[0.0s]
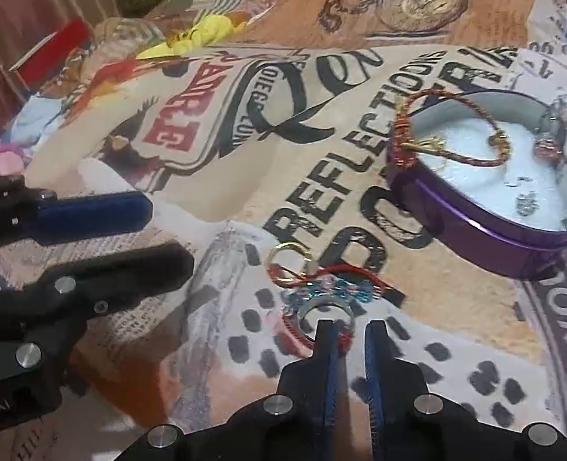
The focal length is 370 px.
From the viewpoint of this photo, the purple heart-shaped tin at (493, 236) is 5.2 inches away.
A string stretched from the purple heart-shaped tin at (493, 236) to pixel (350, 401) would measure 3.4 inches.
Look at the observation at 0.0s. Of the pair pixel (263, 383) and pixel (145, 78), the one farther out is pixel (145, 78).
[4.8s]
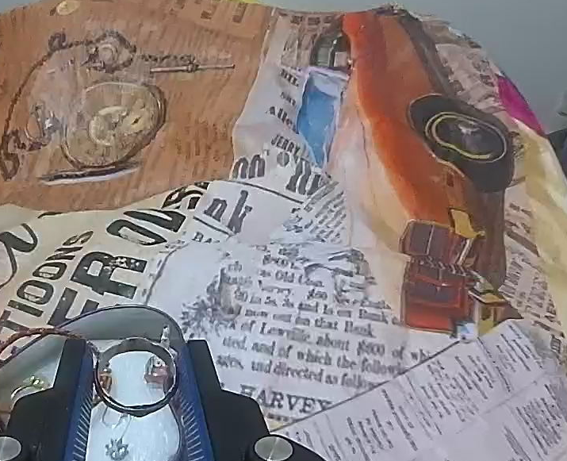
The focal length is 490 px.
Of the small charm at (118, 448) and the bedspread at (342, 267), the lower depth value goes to the small charm.
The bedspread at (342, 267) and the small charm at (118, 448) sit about 7.1 inches from each other.
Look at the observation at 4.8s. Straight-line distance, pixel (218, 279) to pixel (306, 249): 2.6 inches.
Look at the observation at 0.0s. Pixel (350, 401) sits 4.6 inches from the camera.
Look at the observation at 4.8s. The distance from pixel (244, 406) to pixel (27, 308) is 8.4 inches.
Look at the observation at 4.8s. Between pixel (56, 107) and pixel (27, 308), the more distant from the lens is pixel (56, 107).
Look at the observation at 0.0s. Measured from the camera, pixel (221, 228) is 6.9 inches away.
